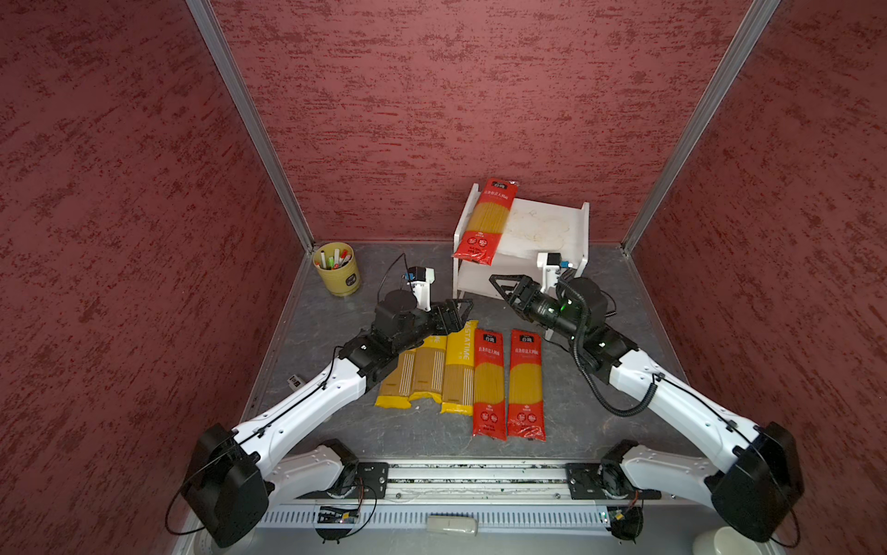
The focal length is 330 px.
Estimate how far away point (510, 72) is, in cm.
81.2
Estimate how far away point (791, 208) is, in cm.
67.0
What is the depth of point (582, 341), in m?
0.575
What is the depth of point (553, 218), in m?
0.834
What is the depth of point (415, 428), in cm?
82.9
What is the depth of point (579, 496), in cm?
73.5
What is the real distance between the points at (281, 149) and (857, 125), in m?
1.265
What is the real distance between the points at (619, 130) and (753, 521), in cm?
88.2
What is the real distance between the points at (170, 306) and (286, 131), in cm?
54.8
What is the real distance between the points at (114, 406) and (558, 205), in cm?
97.1
